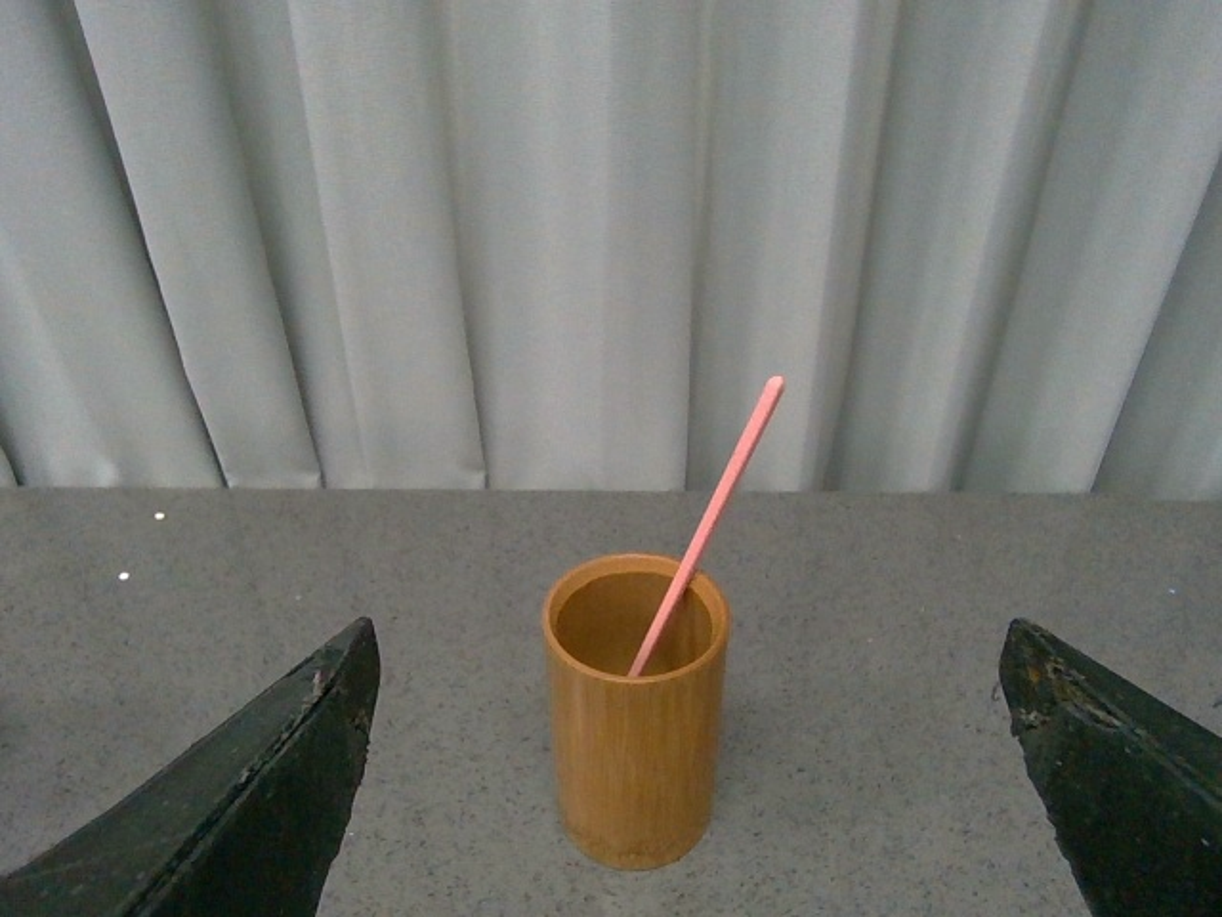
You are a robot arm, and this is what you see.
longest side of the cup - 146mm
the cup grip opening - 71mm
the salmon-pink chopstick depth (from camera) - 326mm
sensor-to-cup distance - 309mm
